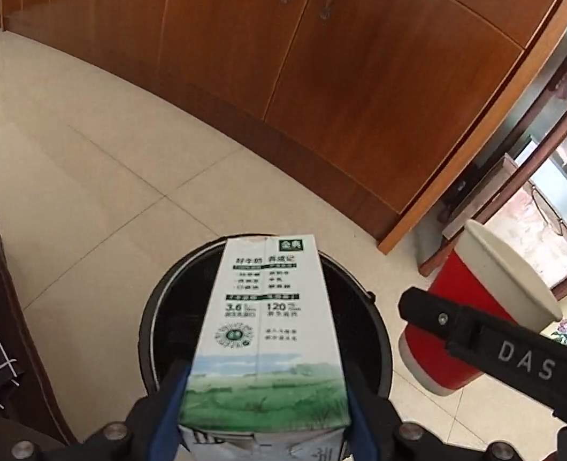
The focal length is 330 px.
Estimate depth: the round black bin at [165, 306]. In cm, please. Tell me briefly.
Around 27.4 centimetres.
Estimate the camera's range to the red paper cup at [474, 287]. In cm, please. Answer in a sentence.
The depth is 13.1 centimetres.
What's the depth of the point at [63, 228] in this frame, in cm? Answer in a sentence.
I'd say 53.9 centimetres.
